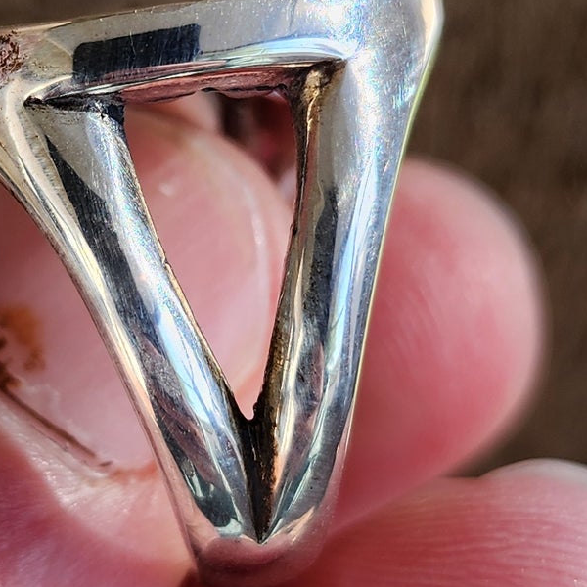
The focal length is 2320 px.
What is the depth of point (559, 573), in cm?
12.0
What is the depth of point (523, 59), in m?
0.128
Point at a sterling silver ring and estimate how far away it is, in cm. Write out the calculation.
Location: (127, 262)
Edge pixels: (163, 8), (291, 565)
Size in pixels = sqrt((291 - 163)^2 + (565 - 8)^2) = 572 px
Physical size ≈ 2.5 cm
Distance from the camera = focal length * physical size / size in pixels = 2320 * 2.5 / 572 = 10.1 cm
